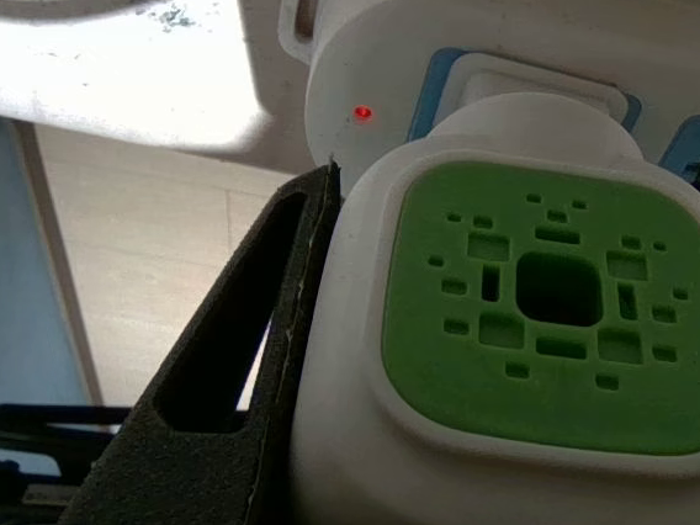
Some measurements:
Measured from the camera, the spot at pixel (x=431, y=64) is 11.8 cm away.
Of the spot at pixel (x=42, y=510) and the spot at pixel (x=627, y=451), the camera is farther from the spot at pixel (x=42, y=510).
From where the picture was taken, the spot at pixel (x=27, y=476) is about 40.0 cm away.
The spot at pixel (x=627, y=451) and the spot at pixel (x=27, y=476) are 38.2 cm apart.
